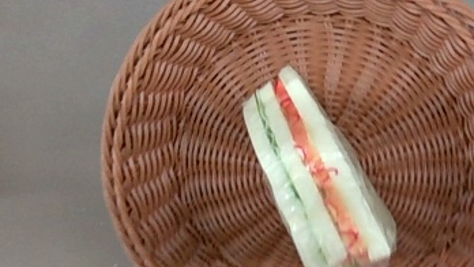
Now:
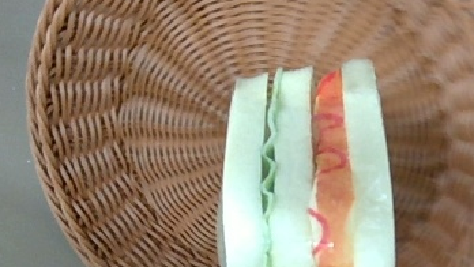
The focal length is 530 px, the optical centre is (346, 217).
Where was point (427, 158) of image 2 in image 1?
[453, 139]
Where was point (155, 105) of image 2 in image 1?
[210, 179]
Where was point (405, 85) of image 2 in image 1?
[414, 85]
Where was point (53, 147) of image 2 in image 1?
[144, 244]
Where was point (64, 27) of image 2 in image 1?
[124, 144]
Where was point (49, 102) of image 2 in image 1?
[130, 209]
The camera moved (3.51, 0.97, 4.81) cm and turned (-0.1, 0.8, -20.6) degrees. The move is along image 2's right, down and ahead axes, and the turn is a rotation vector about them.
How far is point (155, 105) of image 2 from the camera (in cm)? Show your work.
Same point in image 1: (210, 179)
Lens distortion: small
Corrected for the turn = (210, 179) rotated by (0.1, -0.8, 20.6) degrees = (225, 131)
Shift in x = 225 − 155 = 70 px
Pixels from centre = 225 − 346 = -121 px
Depth = (focal length × move right − pixels from centre × move ahead) ÷ shift = (530 × 3.51 − (-121) × 4.81) ÷ 70 = (1860.3 − (-582.01)) ÷ 70 = 2442.31 ÷ 70 = 34.9 cm
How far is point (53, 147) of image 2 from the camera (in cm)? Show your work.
Same point in image 1: (144, 244)
Lens distortion: small
Corrected for the turn = (144, 244) rotated by (0.1, -0.8, 20.6) degrees = (139, 169)
Shift in x = 139 − 53 = 86 px
Pixels from centre = 139 − 346 = -207 px
Depth = (focal length × move right − pixels from centre × move ahead) ÷ shift = (530 × 3.51 − (-207) × 4.81) ÷ 86 = (1860.3 − (-995.67)) ÷ 86 = 2855.97 ÷ 86 = 33.2 cm
